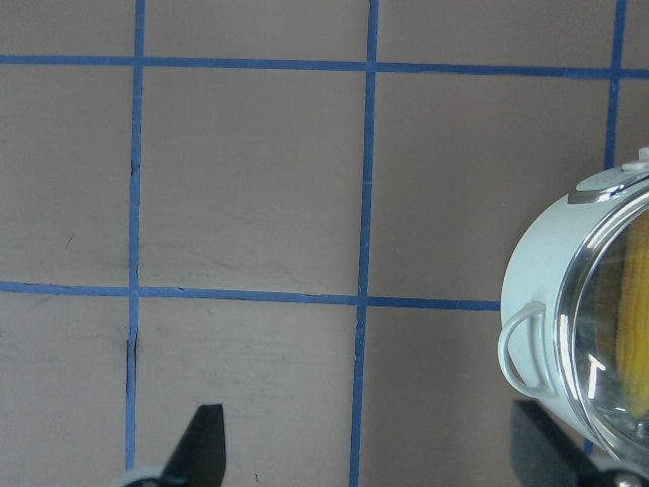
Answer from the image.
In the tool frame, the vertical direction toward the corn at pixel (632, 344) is down.
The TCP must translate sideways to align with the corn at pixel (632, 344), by 24.8cm right.
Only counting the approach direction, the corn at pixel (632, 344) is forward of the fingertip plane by 23.5cm.
